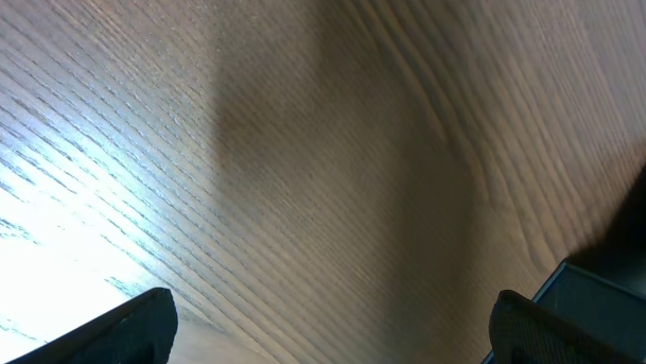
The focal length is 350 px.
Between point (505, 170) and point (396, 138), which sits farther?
point (505, 170)

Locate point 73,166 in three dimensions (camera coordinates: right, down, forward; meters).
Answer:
(-0.118, -0.008, 0.165)

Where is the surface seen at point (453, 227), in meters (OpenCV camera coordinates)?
(0.095, 0.033, 0.248)

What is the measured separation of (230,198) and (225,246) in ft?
0.09

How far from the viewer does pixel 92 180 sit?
0.554 feet

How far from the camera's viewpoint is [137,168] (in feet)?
0.57

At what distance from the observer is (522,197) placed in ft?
0.87

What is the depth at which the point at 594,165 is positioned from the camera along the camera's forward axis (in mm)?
284

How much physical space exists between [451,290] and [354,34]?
19.6 centimetres

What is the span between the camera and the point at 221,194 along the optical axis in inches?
7.48

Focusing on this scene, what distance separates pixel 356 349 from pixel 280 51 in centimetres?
20.3

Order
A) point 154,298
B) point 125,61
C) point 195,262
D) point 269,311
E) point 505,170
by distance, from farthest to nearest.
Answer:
point 505,170 → point 269,311 → point 195,262 → point 125,61 → point 154,298

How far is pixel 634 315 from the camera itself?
0.774ft

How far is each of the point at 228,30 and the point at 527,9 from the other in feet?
0.65

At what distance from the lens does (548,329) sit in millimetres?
69

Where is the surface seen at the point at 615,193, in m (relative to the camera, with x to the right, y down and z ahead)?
(0.265, 0.011, 0.302)

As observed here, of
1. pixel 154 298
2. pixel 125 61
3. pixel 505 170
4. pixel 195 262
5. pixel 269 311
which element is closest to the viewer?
pixel 154 298

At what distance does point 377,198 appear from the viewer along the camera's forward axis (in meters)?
0.22

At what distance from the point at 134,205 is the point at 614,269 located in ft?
1.35

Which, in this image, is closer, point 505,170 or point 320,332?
point 320,332

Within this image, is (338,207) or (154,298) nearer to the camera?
(154,298)

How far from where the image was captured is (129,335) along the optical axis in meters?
0.08

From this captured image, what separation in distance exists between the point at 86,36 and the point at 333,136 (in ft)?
0.42
